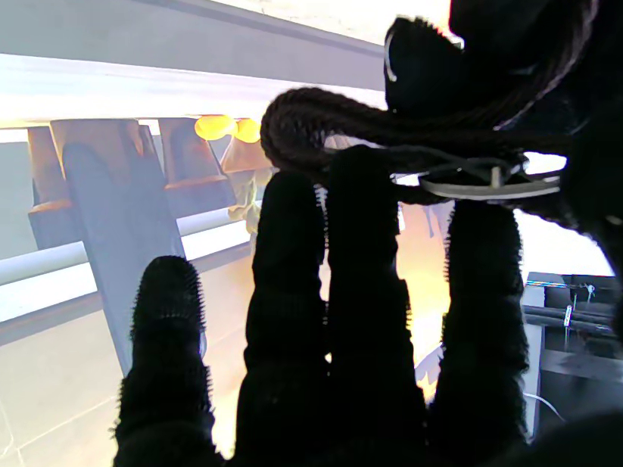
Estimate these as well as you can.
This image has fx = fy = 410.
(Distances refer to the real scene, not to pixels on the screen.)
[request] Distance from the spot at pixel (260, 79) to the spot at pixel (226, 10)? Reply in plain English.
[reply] roughly 8.7 cm
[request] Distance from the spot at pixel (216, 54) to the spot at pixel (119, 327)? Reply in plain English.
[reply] roughly 31.6 cm
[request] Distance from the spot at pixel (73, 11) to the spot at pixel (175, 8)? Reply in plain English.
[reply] roughly 10.9 cm
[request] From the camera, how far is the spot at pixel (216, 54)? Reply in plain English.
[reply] Around 49.2 cm.
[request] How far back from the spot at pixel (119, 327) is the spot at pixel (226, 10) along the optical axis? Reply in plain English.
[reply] About 11.6 cm further away.
